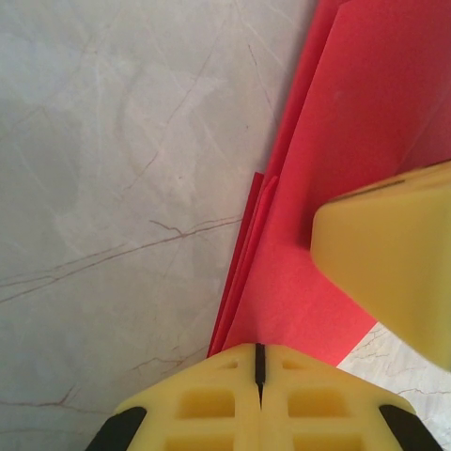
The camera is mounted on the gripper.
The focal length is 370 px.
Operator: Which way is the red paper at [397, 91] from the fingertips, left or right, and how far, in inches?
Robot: Should be 1.6 in right.
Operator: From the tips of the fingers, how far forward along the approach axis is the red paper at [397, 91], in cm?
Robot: Around 4.8 cm to go.
